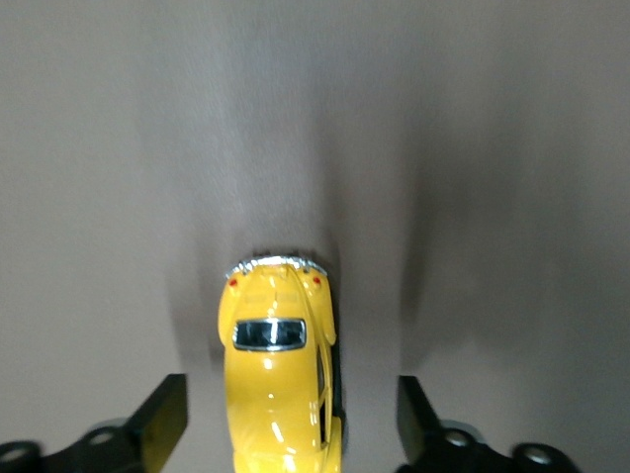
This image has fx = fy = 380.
From the camera's viewpoint, is pixel (168, 189) closer in than the car seen at (280, 375)?

no

Tell me the distance from the viewpoint to pixel (45, 450).

From the viewpoint of this photo, pixel (45, 450) is 190 mm away.

Checking: how far is the car seen at (280, 375) from pixel (103, 35)?

The Euclidean distance from the car seen at (280, 375) to pixel (103, 35) measures 144 mm.

In this picture, how far from the camera is pixel (292, 356)?

In camera coordinates, pixel (292, 356) has a depth of 136 mm.

From pixel (56, 79), how far is pixel (200, 246)?

The segment joining pixel (56, 79) and pixel (200, 246) has a length of 86 mm.

Guess how far pixel (103, 35) is from the lens.

Along the camera's viewing axis, pixel (103, 35) is 146 mm out.

How far away from the viewer does pixel (56, 79) sit?

The estimated depth of pixel (56, 79) from the camera is 151 mm.

